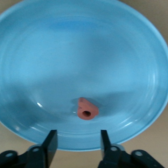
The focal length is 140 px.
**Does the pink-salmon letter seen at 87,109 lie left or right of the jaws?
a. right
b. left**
a

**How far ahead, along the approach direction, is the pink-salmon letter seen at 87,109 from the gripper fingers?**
0.009 meters

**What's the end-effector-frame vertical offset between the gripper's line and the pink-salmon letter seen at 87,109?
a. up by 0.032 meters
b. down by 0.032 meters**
a

